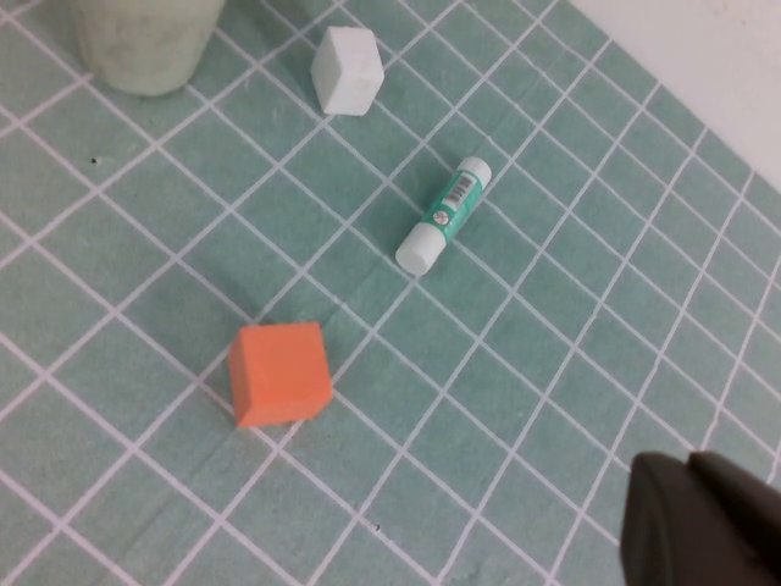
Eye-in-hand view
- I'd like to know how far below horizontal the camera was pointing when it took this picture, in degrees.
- 57 deg
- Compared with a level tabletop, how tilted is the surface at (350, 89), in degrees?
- 87 deg
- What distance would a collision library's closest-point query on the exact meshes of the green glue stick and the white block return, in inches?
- 2.4 in
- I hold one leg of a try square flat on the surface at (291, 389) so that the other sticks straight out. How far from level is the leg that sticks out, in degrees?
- 87 deg
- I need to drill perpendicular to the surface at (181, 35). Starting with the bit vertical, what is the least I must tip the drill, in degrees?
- 82 deg
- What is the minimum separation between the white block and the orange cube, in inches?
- 5.7 in
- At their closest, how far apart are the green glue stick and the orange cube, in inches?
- 3.2 in
